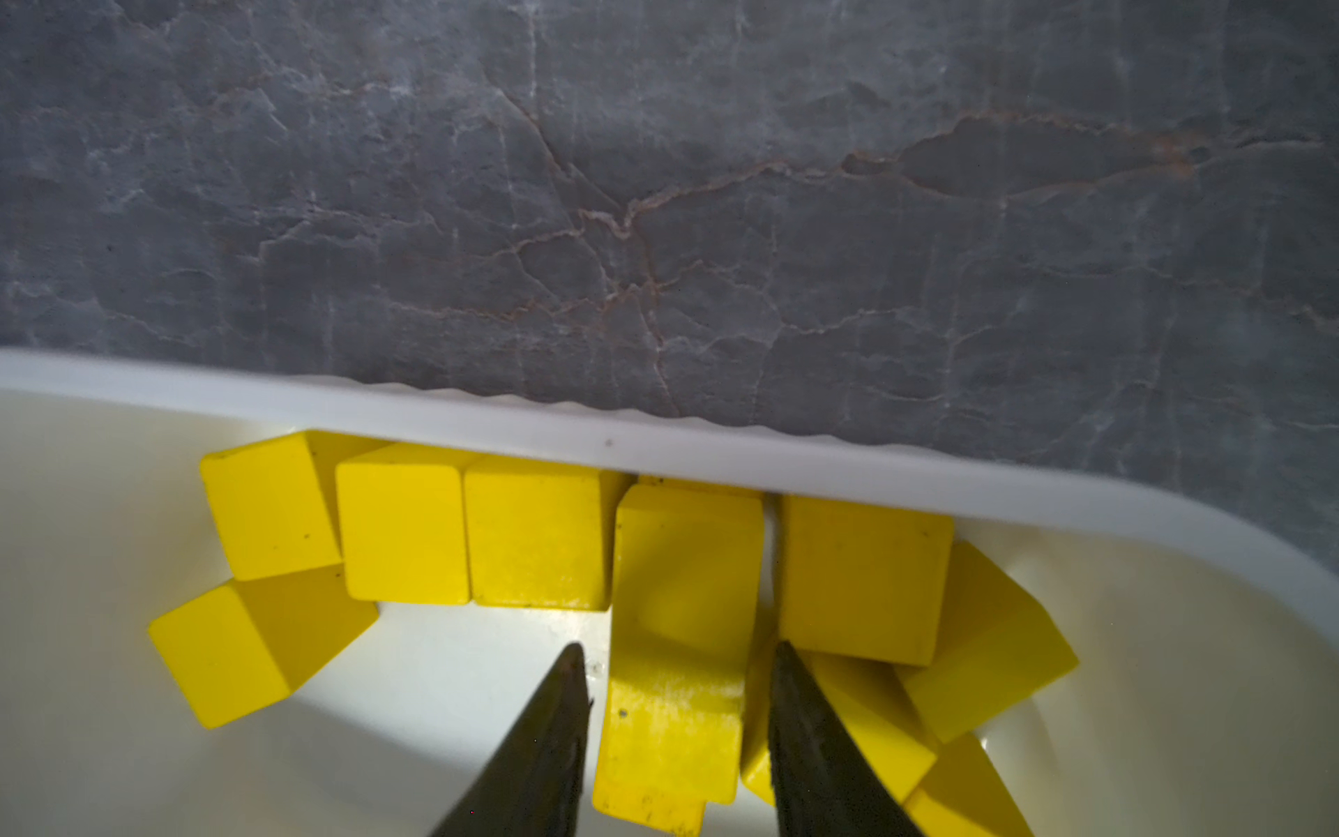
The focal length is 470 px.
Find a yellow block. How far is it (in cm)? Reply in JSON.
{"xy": [244, 643], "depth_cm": 11.1}
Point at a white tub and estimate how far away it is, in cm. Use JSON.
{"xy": [369, 734], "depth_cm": 14.8}
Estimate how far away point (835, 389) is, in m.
0.12
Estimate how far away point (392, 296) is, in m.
0.13
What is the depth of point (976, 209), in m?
0.11
